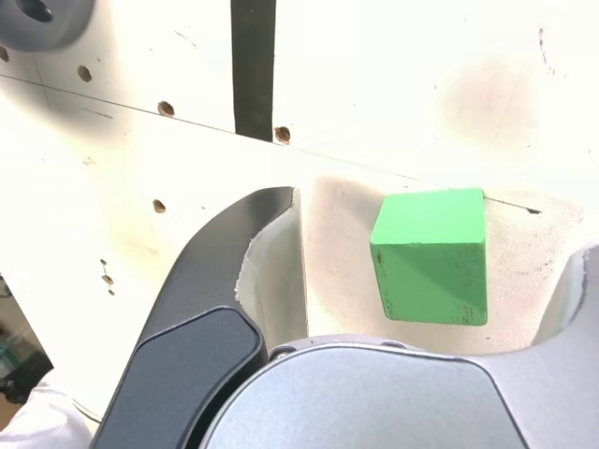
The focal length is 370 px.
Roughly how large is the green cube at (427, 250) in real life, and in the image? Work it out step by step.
True size ≈ 5.4 cm
Edge pixels: (426, 192), (430, 322)
Apparent size = √((430 - 426)² + (322 - 192)²) = 130 px
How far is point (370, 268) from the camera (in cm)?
19.5
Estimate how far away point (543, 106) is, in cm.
12.7
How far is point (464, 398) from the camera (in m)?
0.051
